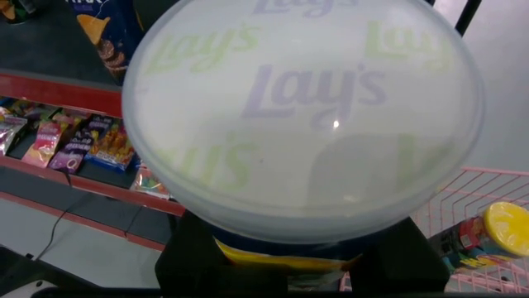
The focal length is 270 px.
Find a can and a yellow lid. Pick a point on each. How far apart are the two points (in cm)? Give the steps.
Can: at (485, 241), depth ≈ 34.6 cm
Yellow lid: at (506, 218), depth ≈ 33.8 cm
Difference across the image ≈ 3.7 cm
Depth difference = 34.6 - 33.8 = 0.8 cm
Total distance = √(difference across the image² + depth difference²) = √(3.7² + 0.8²) = 3.8 cm
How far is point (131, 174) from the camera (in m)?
0.800
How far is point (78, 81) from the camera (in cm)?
41.2
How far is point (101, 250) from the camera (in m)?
1.172
